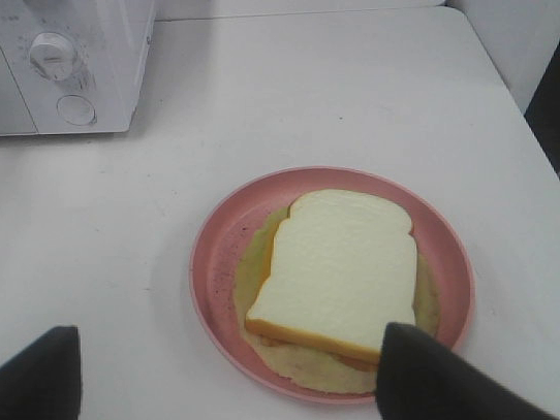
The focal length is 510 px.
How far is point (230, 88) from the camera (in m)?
0.587
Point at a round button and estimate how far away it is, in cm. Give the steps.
Position in the image: (76, 110)
Edge pixels: (57, 110), (94, 110)
Size in pixels = 94 - 57 = 37 px
Physical size ≈ 3.6 cm
Distance from the camera = focal length * physical size / size in pixels = 510 * 3.6 / 37 = 49.6 cm
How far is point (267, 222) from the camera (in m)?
0.428
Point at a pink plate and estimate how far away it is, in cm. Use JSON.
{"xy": [227, 229], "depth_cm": 43.5}
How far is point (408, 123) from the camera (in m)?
0.533
